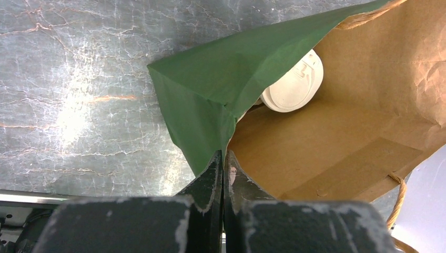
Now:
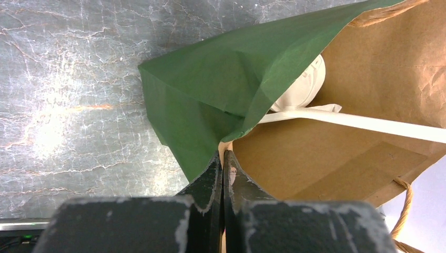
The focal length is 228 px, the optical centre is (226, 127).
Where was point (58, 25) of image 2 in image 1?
[94, 22]
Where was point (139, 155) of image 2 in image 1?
[157, 144]
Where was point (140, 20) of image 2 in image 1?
[166, 20]
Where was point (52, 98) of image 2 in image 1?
[85, 87]
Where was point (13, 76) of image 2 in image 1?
[55, 66]
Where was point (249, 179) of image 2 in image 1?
on the gripper
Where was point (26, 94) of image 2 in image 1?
[63, 82]
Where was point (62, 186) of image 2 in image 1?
[88, 168]
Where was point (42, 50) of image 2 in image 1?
[80, 44]
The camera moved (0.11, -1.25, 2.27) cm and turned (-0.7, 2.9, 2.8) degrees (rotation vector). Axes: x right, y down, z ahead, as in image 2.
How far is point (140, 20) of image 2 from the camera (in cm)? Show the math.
In image 1: (166, 20)
Lens distortion: small
Corrected for the turn = (166, 20) rotated by (0.7, -2.9, -2.8) degrees = (148, 18)
Disparity in x = 148 - 140 = 8 px, too small to triangulate
Estimated depth ≈ 29.1 cm
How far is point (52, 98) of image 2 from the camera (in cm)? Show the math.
In image 1: (85, 87)
Lens distortion: small
Corrected for the turn = (85, 87) rotated by (0.7, -2.9, -2.8) degrees = (66, 90)
Disparity in x = 66 - 52 = 14 px
Pixels from centre = 66 - 226 = -160 px
Depth = (focal length · move right - pixels from centre · move ahead) / disparity = (228 · 0.11 - (-160) · 2.27) / 14 = (25.08 - (-363.2)) / 14 = 388.28 / 14 = 27.7 cm
